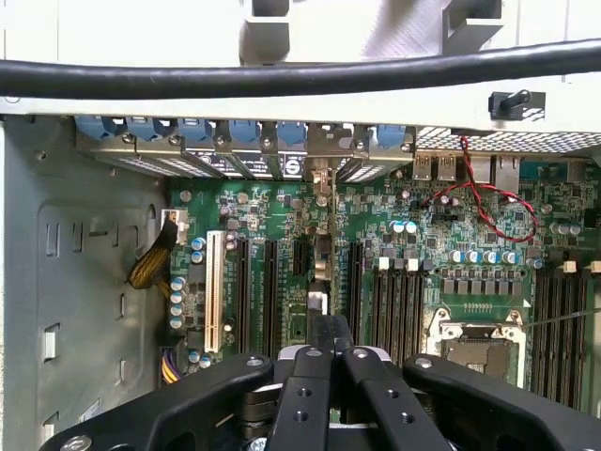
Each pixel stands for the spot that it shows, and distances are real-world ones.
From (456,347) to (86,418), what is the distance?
0.242 meters

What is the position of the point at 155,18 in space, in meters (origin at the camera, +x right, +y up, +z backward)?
(-0.112, 0.164, -0.285)

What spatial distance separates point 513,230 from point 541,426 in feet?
0.760

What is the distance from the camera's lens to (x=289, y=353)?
11.8 cm

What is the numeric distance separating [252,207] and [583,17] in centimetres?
30.6

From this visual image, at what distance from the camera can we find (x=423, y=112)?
12.1 centimetres

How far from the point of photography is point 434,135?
20.1 cm

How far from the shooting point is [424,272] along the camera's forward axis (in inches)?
10.25

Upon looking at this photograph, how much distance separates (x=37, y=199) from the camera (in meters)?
0.139

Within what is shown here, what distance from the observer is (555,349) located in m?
0.278

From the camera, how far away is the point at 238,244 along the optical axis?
10.45 inches

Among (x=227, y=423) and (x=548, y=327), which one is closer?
(x=227, y=423)

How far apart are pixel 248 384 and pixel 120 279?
14.6 cm

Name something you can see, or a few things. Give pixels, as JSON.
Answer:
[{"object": "thick black cable", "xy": [281, 81]}, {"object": "gpu", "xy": [327, 236]}]

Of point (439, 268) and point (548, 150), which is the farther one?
point (439, 268)

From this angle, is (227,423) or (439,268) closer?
(227,423)

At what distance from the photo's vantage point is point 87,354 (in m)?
0.179

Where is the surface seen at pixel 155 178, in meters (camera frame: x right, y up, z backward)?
(-0.100, 0.035, -0.255)
